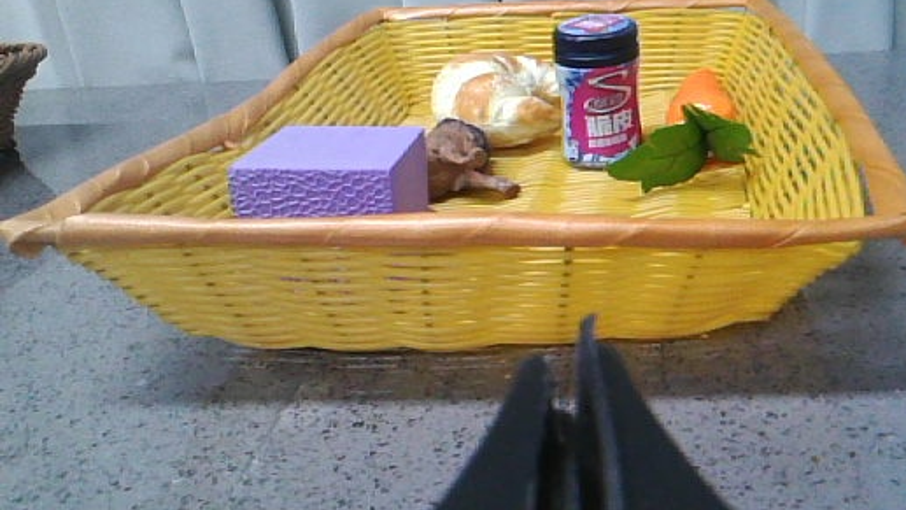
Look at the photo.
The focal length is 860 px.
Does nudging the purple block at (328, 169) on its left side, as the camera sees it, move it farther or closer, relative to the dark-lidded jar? closer
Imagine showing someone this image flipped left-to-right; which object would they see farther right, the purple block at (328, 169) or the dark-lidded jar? the purple block
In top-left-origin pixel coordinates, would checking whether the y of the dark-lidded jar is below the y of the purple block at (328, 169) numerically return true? yes
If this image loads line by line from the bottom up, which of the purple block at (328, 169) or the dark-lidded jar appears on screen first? the purple block
